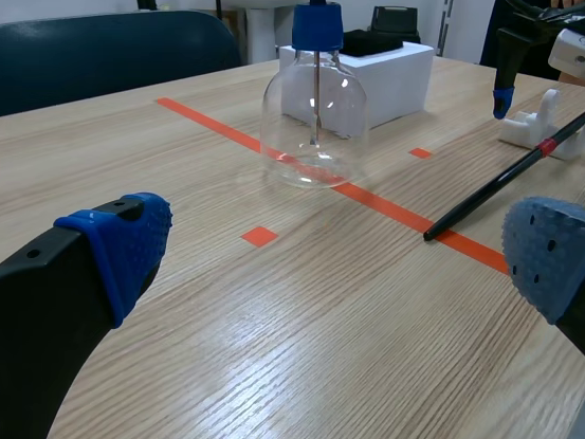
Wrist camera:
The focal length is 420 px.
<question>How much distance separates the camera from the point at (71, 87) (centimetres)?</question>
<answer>Approximately 63.5 centimetres</answer>
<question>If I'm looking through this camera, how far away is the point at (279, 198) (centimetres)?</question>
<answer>Approximately 34.9 centimetres</answer>
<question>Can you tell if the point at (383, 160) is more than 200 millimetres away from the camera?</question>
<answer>Yes</answer>
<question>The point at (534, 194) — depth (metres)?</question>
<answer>Approximately 0.366 metres</answer>
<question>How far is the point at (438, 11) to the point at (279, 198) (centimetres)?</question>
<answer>Approximately 209.7 centimetres</answer>
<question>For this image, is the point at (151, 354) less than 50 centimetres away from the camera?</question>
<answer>Yes</answer>
